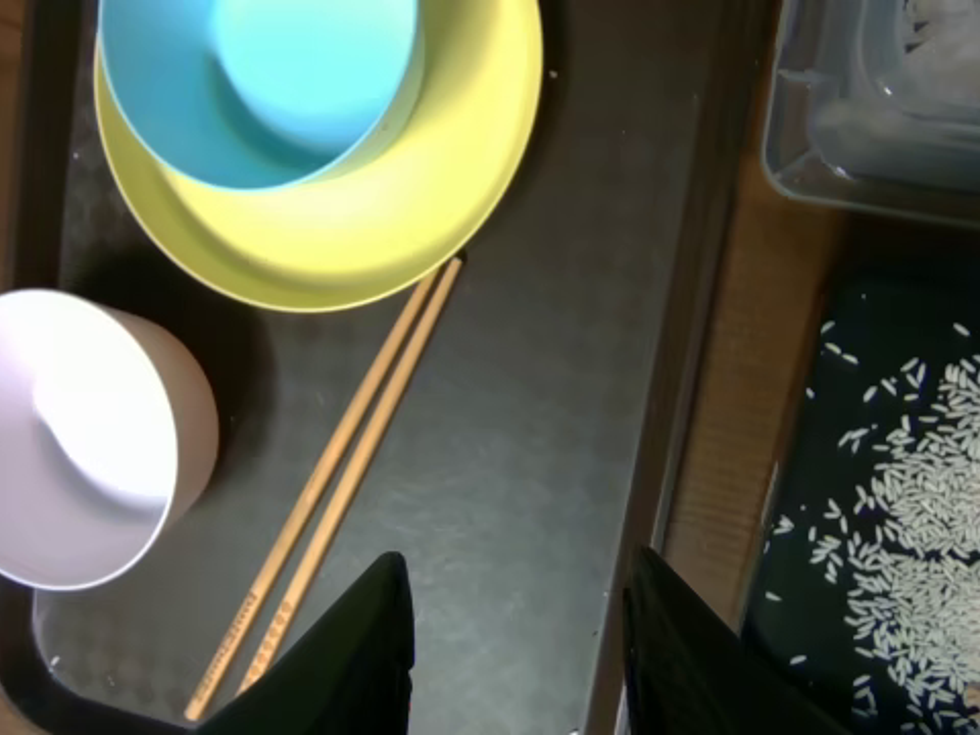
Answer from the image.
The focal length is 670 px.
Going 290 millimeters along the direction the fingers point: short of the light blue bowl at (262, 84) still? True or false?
False

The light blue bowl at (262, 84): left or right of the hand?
Left.

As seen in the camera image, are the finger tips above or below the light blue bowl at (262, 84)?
Below.

